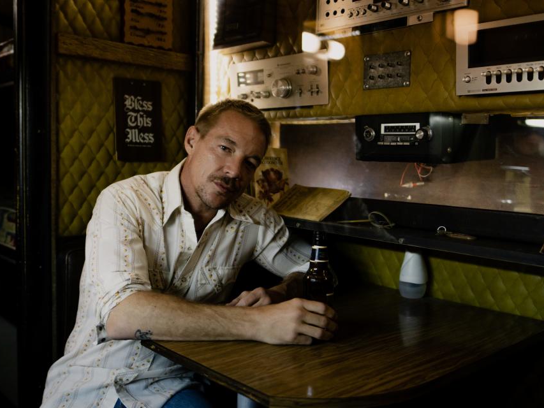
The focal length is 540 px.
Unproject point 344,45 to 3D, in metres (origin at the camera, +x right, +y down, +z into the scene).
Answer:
(0.30, -0.65, 2.21)

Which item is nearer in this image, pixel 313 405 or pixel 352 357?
pixel 313 405

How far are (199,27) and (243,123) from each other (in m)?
1.06

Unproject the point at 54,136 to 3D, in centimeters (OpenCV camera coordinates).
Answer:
(-91, -28, 224)

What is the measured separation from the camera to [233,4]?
2.53m

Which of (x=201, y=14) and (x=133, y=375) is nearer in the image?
(x=133, y=375)

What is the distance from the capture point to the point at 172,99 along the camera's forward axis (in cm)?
264

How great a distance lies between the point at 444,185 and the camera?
2.17 meters

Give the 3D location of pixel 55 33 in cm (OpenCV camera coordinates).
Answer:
(-89, -70, 221)

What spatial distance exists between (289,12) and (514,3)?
38.8 inches

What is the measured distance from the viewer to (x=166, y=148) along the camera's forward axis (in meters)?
2.62

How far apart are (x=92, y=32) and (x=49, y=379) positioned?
1.45 m

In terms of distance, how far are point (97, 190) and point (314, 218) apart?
3.26 feet

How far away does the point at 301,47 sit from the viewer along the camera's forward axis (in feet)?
7.73

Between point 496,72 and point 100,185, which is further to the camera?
point 100,185

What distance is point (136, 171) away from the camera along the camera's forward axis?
99.0 inches

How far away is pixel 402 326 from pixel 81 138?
154cm

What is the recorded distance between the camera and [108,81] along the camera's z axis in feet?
7.85

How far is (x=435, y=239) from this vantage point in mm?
1740

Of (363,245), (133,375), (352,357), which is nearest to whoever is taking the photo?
(352,357)

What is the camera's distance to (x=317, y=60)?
229 centimetres

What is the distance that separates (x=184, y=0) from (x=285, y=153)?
0.94 metres

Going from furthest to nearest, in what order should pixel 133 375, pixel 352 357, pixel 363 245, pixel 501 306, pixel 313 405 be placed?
pixel 363 245, pixel 501 306, pixel 133 375, pixel 352 357, pixel 313 405
